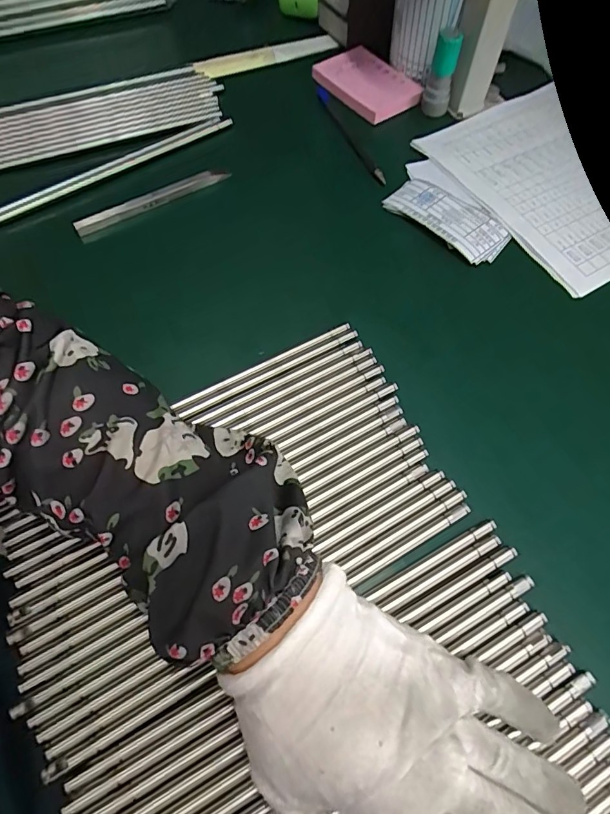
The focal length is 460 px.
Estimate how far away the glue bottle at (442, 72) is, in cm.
43.1
